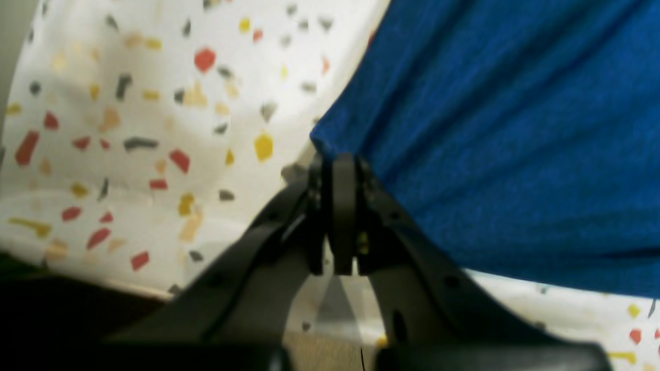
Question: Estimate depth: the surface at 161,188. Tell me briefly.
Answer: The camera is separated from the surface at 161,188 by 164 mm.

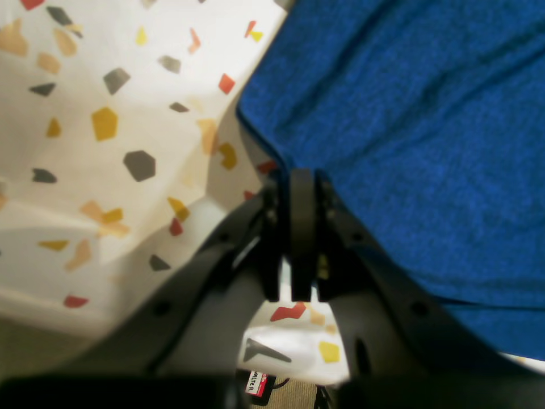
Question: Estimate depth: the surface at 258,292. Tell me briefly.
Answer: The camera is separated from the surface at 258,292 by 99 mm.

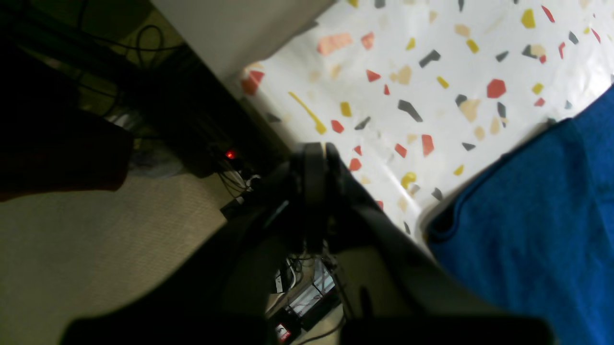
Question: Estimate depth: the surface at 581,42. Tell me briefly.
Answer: The camera is separated from the surface at 581,42 by 176 mm.

